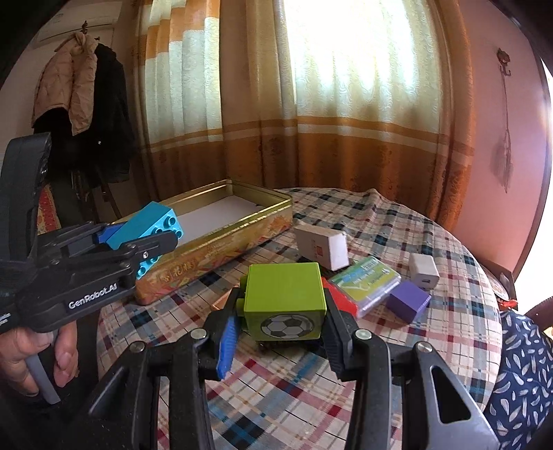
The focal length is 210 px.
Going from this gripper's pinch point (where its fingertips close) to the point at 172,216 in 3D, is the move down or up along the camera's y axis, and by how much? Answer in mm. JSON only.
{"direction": "up", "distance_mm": 56}

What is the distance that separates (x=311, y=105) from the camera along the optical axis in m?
0.65

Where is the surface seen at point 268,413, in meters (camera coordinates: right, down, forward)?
(-0.008, 0.129, 0.117)

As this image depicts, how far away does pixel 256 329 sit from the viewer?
0.320 ft

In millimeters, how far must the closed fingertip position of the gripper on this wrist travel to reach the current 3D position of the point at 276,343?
80

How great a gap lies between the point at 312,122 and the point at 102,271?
30.30 inches

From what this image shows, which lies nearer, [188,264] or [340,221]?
[188,264]

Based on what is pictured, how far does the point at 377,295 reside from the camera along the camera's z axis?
0.20 meters

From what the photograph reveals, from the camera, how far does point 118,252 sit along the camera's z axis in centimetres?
11.1

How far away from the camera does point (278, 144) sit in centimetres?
80.8

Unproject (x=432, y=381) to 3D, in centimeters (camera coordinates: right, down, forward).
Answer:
(4.9, 4.6, 4.3)

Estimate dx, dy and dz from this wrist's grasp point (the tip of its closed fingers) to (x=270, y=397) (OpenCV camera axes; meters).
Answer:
(-0.008, 0.087, 0.002)

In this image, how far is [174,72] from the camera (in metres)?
0.85

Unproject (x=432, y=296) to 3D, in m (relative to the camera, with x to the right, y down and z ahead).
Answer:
(0.188, 0.071, 0.203)

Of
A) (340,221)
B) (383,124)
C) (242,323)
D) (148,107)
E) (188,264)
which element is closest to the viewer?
(242,323)

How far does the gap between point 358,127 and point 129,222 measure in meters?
0.71

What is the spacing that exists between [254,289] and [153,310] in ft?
0.60

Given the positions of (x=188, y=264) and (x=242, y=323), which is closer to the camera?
(x=242, y=323)

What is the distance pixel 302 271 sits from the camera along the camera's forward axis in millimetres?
107

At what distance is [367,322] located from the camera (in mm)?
193

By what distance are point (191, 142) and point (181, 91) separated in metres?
0.33

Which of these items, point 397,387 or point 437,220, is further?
point 437,220

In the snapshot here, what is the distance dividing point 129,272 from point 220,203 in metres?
0.36

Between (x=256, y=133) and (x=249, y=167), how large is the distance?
153mm

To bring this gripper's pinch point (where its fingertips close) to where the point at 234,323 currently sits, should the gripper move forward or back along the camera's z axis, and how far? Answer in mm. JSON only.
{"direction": "back", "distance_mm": 40}

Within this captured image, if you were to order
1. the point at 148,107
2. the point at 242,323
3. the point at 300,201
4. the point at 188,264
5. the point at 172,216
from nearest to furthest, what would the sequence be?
the point at 242,323 → the point at 172,216 → the point at 188,264 → the point at 300,201 → the point at 148,107

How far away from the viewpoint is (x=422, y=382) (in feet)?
0.14
